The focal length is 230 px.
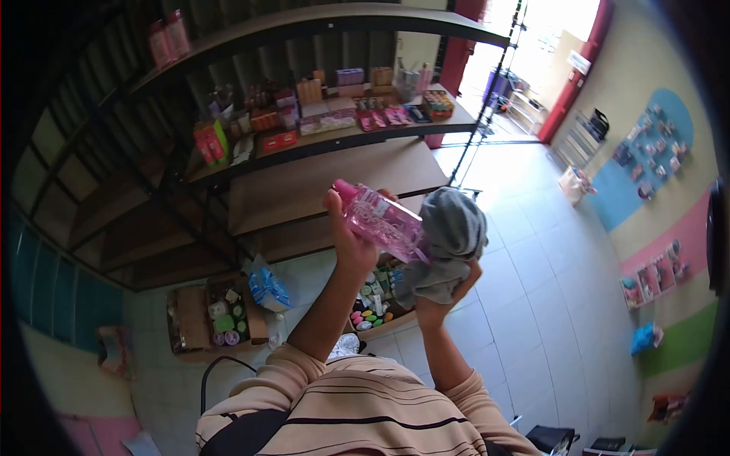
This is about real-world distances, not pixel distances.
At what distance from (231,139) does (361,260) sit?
73.6cm

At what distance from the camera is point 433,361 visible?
32.7 cm

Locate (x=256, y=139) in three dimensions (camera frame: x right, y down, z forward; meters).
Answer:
(-0.400, -0.352, 0.733)

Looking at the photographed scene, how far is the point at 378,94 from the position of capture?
2.859 feet

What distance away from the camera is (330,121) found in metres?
0.733

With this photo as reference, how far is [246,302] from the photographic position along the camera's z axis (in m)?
1.092

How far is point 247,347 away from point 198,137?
0.929m

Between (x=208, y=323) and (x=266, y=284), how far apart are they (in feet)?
1.445

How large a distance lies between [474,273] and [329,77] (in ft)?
4.546

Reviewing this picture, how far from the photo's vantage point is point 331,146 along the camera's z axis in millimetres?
1531

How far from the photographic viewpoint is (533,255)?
1503mm

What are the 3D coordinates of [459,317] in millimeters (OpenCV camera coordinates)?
(536, 472, 1218)

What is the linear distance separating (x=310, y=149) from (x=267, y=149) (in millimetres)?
850

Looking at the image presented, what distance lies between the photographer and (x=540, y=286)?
4.430 ft

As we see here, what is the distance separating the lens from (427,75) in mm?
832

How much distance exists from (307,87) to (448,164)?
61.42 inches

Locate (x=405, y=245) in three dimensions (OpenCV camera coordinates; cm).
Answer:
(4.7, 1.2, 27.8)

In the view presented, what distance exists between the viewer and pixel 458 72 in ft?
3.980
